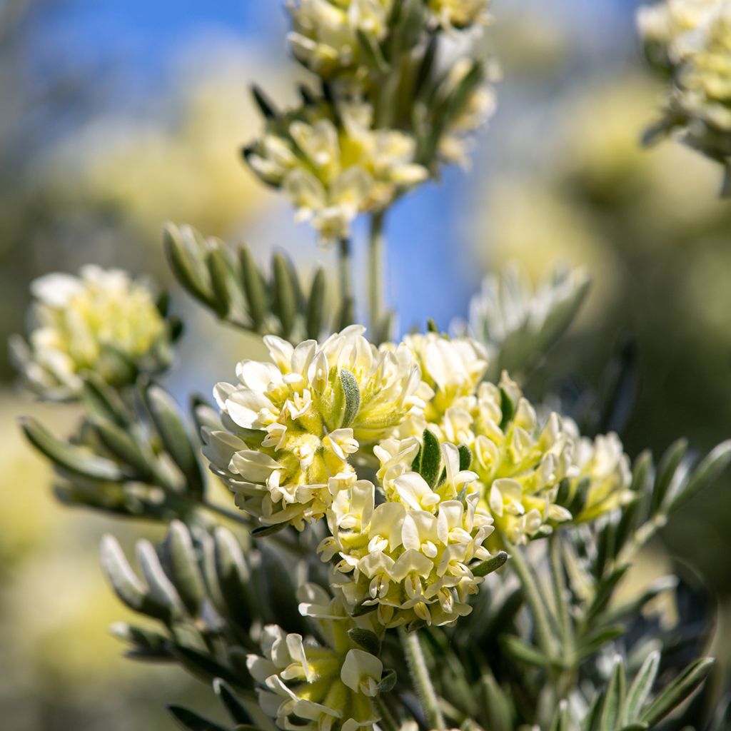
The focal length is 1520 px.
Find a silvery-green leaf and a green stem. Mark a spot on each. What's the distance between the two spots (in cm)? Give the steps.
Silvery-green leaf: pixel (174, 436), depth ≈ 19.3 cm
Green stem: pixel (376, 270), depth ≈ 20.1 cm
Offset in the image plane ≈ 3.4 cm
Depth offset = 20.1 − 19.3 = 0.8 cm
Total distance = √(offset in the image plane² + depth offset²) = √(3.4² + 0.8²) = 3.5 cm
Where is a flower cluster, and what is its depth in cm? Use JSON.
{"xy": [414, 457], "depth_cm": 14.9}
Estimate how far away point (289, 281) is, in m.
0.20
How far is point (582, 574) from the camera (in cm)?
18.4
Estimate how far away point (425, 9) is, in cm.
19.0
